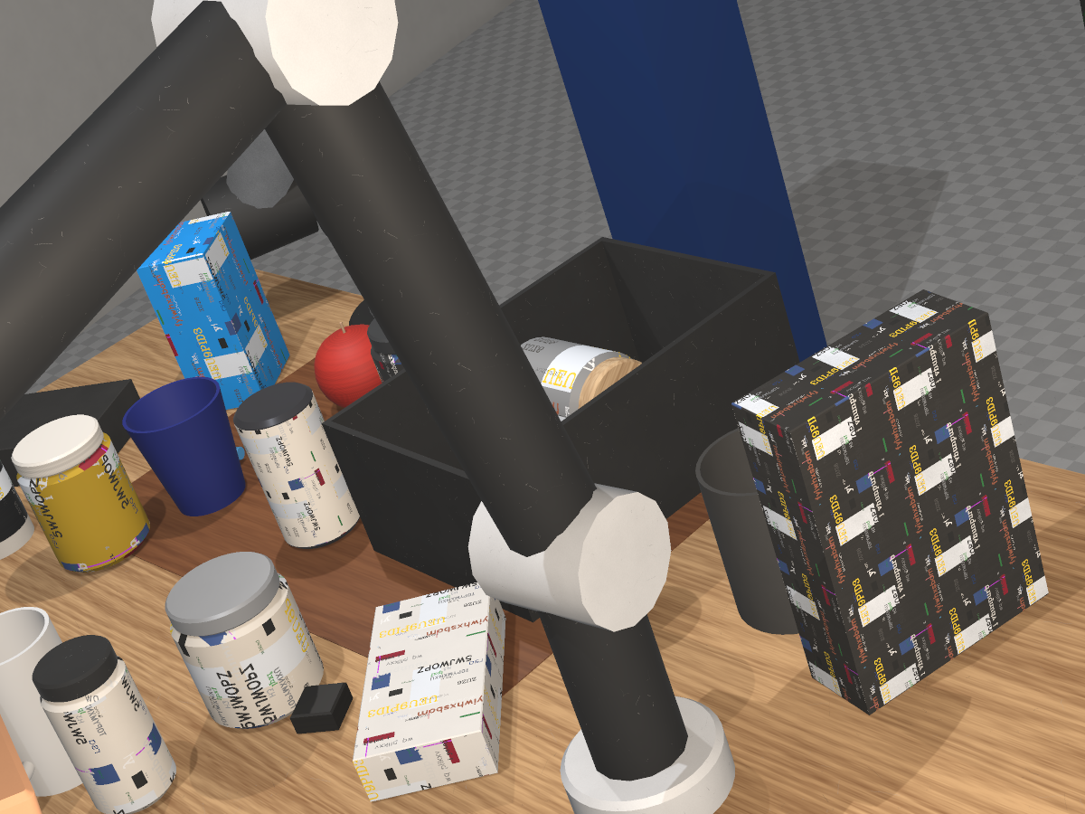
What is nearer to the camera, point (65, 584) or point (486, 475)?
point (486, 475)

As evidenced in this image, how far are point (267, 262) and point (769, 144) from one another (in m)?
1.894

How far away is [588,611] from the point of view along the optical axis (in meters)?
1.061

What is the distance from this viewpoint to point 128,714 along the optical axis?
1.304 metres

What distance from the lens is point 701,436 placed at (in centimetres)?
145.4

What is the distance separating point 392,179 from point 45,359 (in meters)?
0.207

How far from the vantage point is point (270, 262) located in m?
4.510

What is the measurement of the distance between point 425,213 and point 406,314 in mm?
53

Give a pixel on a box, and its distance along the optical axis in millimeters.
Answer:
(894, 496), 1150 millimeters

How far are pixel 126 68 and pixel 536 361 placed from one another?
3.302 meters

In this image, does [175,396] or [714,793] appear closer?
[714,793]

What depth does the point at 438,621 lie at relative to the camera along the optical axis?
4.442 ft

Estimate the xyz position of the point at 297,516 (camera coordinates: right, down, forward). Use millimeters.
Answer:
(-193, 87, 1546)

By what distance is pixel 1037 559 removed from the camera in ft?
4.023

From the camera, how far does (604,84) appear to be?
2.809 meters

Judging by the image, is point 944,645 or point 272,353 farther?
point 272,353

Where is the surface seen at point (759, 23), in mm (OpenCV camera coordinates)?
(544, -964, 4914)

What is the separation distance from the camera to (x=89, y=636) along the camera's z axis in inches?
51.89
